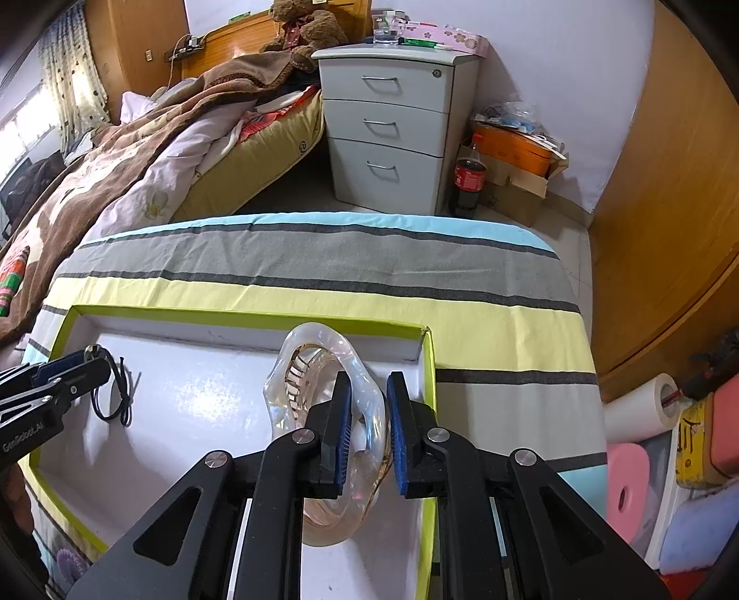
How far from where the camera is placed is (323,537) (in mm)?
82

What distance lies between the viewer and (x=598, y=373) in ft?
1.764

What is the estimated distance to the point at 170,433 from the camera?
12.3 centimetres

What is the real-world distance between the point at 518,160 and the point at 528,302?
0.866 meters

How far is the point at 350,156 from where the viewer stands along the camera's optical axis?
0.823m

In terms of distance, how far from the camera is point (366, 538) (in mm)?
99

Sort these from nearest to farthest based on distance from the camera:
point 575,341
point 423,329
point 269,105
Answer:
1. point 423,329
2. point 575,341
3. point 269,105

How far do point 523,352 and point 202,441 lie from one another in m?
0.187

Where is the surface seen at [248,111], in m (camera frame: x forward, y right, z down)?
(0.618, -0.341, -0.570)

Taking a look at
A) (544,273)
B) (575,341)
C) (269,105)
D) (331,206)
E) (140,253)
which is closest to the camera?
(575,341)

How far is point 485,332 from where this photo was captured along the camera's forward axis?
0.510 ft

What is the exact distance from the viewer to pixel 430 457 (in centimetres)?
7.3

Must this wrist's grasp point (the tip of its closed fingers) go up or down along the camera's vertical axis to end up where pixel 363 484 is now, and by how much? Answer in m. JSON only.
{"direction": "down", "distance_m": 0.027}

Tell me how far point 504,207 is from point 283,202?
32.40 inches

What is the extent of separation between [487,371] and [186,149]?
0.689 meters

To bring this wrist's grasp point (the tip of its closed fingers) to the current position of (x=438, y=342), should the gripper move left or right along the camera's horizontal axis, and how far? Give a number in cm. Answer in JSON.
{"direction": "right", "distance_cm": 3.8}

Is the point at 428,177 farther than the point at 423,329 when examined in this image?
Yes

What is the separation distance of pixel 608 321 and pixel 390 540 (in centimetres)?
81.0

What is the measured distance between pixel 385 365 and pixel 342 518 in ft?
0.261

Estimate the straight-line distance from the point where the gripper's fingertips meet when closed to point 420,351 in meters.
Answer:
0.030

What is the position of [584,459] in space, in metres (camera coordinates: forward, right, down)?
(0.108, 0.122, 0.084)

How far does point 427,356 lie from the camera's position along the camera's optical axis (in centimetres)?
11.8

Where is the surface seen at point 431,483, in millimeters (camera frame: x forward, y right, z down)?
(65, 17, 47)

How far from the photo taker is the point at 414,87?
549mm

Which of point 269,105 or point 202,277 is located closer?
point 202,277

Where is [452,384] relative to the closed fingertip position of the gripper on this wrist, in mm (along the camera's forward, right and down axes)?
(11, 43, 2)

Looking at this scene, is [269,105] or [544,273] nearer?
[544,273]
